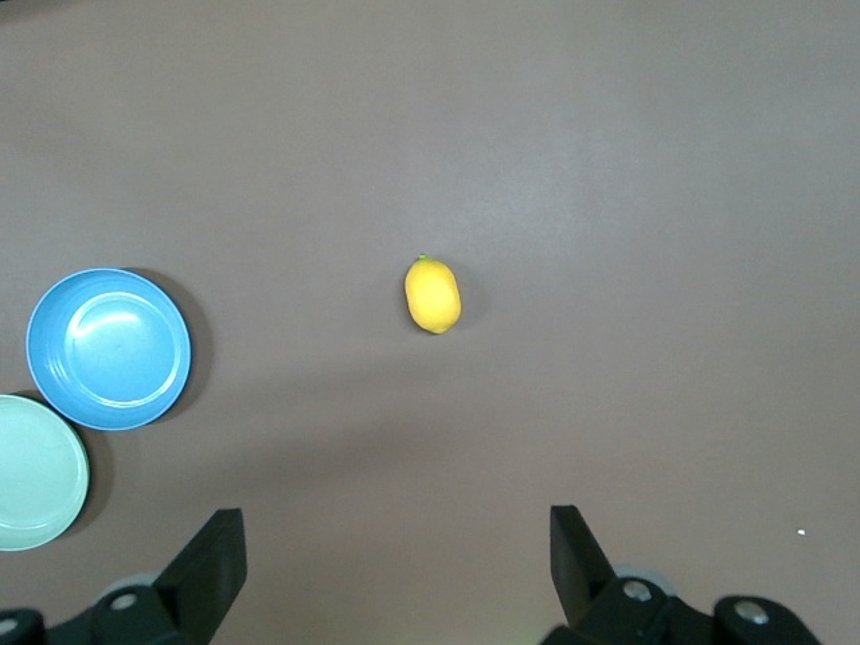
Cropping away the half of the image without the blue plate at (109, 346), which half would be kept, left or right?
Left
If held right in front of the wrist camera, which would block more of the view, the blue plate at (109, 346) or the lemon at (432, 285)?
The blue plate
Answer false or true: the lemon at (432, 285) would be the shorter one if set beside the blue plate at (109, 346).
True
Which side of the image, right or left, is farther from the blue plate at (109, 346)?
Right
